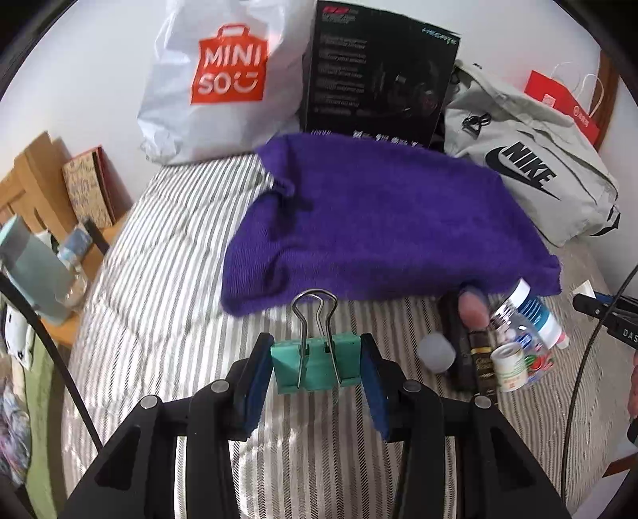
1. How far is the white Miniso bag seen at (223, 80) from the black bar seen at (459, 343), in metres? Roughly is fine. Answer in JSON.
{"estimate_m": 0.34}
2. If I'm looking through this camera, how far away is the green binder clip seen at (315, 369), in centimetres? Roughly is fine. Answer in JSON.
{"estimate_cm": 11}
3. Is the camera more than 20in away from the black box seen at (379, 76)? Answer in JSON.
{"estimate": false}
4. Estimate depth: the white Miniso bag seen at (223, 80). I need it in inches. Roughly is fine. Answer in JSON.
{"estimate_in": 8}
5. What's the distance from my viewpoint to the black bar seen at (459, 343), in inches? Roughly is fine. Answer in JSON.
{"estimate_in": 6}
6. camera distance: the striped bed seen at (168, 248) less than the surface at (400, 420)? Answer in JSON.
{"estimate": false}
